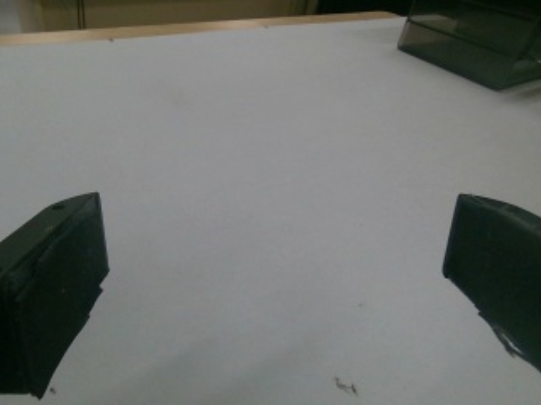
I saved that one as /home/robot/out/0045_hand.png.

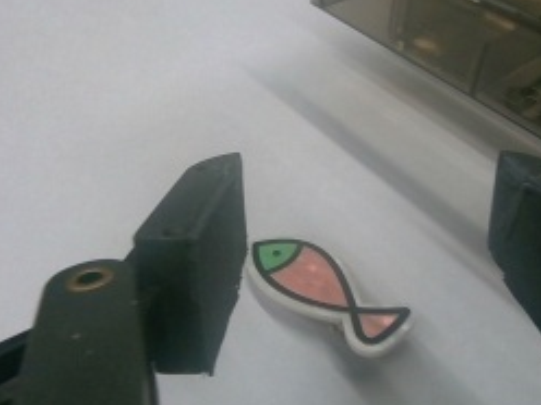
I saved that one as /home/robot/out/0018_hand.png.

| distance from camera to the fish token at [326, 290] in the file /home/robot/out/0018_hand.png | 13.2 centimeters |
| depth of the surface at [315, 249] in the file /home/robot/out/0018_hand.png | 14.5 centimeters |
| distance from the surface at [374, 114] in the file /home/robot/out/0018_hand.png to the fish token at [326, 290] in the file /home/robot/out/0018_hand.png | 9.2 centimeters |
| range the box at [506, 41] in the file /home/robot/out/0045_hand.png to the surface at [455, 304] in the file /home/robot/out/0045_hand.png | 34.5 centimeters |
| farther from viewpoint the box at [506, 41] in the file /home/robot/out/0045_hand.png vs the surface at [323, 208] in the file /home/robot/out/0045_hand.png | The box at [506, 41] in the file /home/robot/out/0045_hand.png |
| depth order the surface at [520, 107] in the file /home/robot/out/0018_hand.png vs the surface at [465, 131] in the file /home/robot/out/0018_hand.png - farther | The surface at [465, 131] in the file /home/robot/out/0018_hand.png |
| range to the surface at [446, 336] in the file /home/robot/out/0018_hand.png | 12.9 centimeters |
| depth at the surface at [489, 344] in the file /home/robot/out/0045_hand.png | 16.6 centimeters |
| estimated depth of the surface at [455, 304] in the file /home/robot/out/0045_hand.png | 18.0 centimeters |
